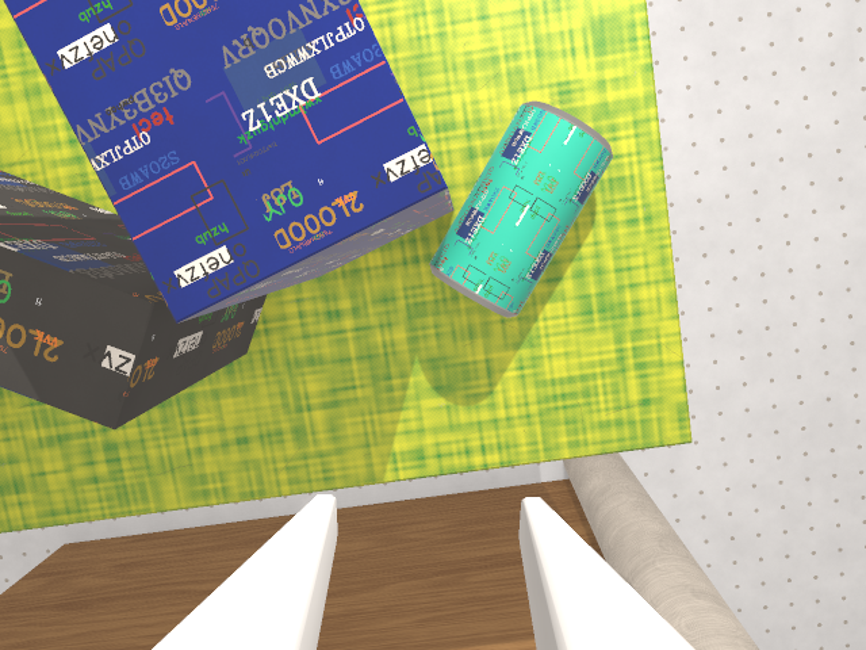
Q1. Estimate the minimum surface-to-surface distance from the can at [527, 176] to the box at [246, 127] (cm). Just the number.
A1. 0.4

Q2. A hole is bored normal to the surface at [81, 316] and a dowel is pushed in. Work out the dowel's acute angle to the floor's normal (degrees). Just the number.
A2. 0

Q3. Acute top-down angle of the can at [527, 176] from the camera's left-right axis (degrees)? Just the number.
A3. 60

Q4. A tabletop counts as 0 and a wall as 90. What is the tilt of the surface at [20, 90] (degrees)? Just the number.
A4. 0

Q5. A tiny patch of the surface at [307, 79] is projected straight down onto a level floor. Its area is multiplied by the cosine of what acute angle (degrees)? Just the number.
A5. 0

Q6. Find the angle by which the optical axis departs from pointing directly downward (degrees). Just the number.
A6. 8

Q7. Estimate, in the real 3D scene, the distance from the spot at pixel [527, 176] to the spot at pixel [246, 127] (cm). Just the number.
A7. 21.2

